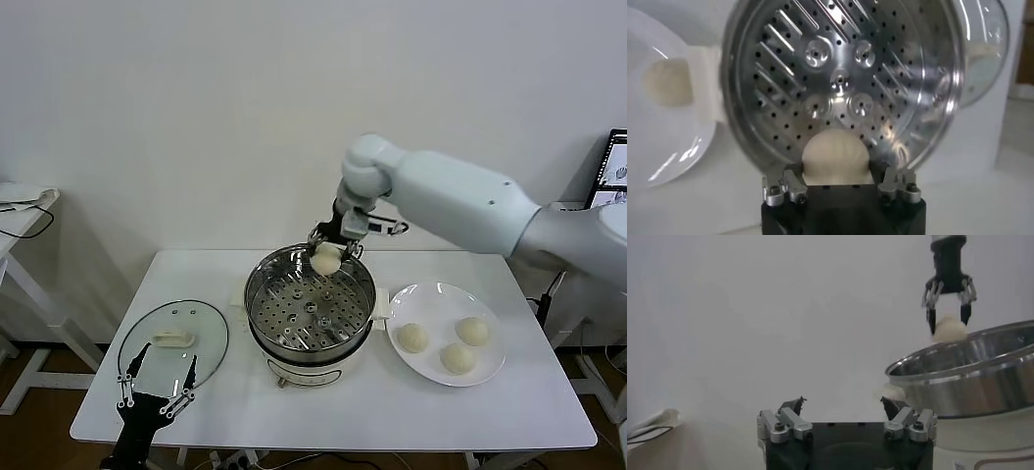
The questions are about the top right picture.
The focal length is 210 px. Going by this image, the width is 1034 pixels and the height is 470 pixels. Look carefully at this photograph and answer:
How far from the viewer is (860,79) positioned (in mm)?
300

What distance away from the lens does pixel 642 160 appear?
0.390m

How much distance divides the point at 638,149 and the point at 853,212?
0.447 meters

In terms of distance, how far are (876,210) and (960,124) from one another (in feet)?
1.826

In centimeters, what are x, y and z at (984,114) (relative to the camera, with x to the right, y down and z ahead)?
(43.8, -1.9, 59.6)

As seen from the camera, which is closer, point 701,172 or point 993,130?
point 701,172

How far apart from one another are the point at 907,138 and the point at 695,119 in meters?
0.384

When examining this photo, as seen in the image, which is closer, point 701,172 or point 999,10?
point 701,172

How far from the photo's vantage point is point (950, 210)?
0.509m

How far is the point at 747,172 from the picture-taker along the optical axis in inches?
17.99

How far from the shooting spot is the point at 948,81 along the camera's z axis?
0.280 metres

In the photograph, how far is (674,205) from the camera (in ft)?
1.421

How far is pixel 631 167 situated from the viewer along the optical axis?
38.8cm

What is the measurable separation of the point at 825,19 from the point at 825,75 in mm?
72

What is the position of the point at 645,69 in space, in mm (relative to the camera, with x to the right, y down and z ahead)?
(-320, -89, 356)

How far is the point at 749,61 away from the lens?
0.261 m

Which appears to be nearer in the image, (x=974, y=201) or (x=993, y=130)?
(x=974, y=201)

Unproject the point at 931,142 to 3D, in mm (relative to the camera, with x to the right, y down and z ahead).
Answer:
(141, 30, 295)

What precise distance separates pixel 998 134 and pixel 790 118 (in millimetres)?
660

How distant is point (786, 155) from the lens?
0.297 metres

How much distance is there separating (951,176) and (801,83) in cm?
56.8

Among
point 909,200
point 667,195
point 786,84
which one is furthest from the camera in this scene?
point 667,195

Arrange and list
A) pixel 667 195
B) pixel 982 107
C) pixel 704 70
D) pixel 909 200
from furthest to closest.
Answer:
pixel 982 107 > pixel 667 195 > pixel 704 70 > pixel 909 200
